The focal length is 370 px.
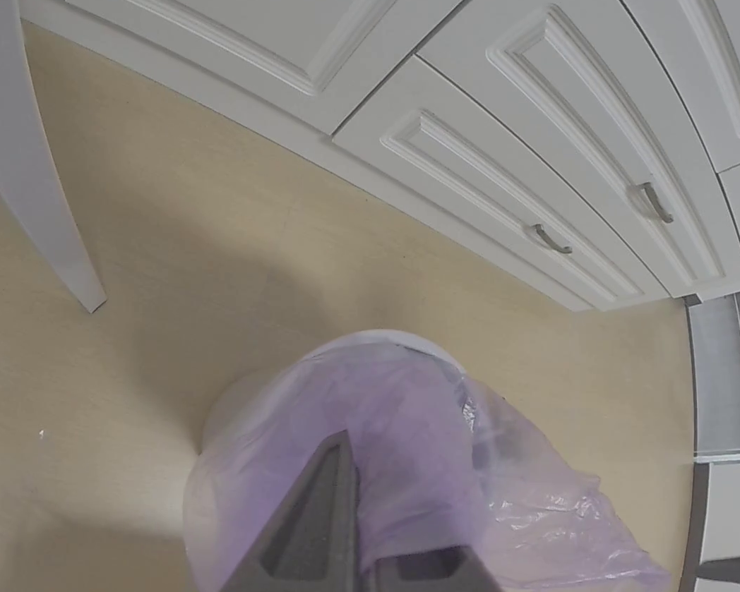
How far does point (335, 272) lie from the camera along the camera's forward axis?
536mm

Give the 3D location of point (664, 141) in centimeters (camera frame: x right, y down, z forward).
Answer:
(35.8, -17.5, 34.4)

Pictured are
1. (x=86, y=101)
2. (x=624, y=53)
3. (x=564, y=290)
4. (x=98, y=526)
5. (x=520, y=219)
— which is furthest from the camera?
(x=564, y=290)

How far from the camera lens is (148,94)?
40.9cm

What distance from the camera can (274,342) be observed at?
1.526 feet

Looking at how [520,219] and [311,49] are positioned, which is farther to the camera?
[520,219]

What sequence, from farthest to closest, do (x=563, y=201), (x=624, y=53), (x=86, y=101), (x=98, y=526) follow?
(x=563, y=201), (x=86, y=101), (x=98, y=526), (x=624, y=53)

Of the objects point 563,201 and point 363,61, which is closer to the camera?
point 363,61

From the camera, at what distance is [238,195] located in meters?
0.470

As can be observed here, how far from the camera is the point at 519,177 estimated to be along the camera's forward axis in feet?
1.543

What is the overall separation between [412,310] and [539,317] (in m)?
0.390

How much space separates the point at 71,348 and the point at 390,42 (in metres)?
0.469

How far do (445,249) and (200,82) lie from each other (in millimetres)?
496

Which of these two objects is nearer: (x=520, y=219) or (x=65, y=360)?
(x=65, y=360)

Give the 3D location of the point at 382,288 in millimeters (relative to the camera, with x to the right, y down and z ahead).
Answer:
(19, -11, 578)

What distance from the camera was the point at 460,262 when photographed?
692 millimetres

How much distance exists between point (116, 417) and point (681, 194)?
0.773 meters

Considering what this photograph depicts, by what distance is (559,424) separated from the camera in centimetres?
79.9

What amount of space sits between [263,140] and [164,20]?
0.222m

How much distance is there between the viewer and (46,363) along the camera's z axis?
0.308m

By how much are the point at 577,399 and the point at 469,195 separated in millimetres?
660

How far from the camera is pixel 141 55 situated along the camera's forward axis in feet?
1.203

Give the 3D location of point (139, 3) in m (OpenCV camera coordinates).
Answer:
(-0.259, -0.320, 0.284)
